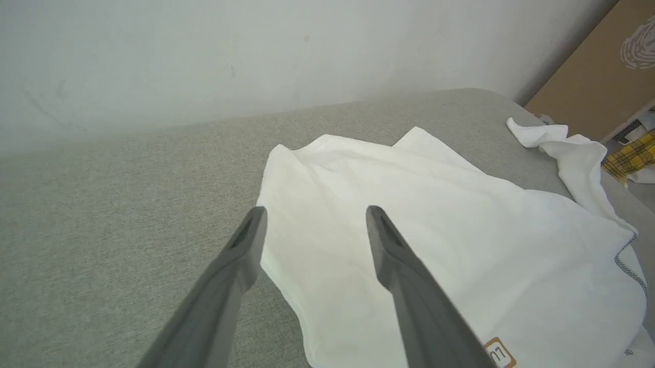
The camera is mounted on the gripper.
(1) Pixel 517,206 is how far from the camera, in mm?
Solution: It's about 283 mm away.
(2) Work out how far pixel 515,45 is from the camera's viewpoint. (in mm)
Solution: It's roughly 693 mm from the lens.
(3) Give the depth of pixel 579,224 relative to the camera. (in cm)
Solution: Roughly 28.0 cm.
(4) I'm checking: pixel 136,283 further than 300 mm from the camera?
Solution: nope
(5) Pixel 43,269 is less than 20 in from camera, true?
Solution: yep
